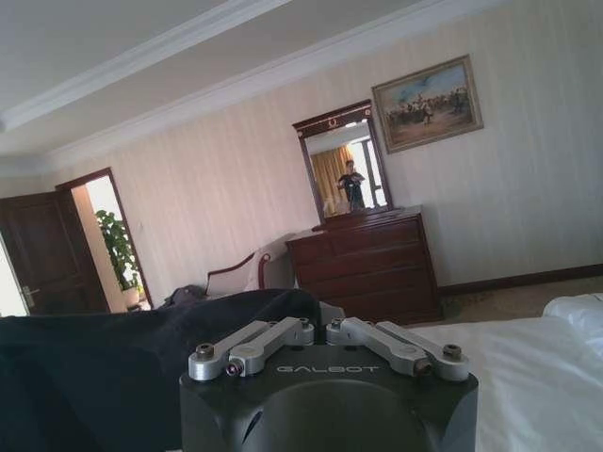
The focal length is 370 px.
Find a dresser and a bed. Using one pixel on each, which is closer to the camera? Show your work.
Dresser: pixel (367, 265), depth ≈ 305.9 cm
Bed: pixel (537, 368), depth ≈ 109.5 cm
Depths: 109.5 < 305.9
Closer to the camera: bed
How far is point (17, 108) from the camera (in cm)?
320.9
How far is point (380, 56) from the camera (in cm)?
317.0
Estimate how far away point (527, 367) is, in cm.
110.6
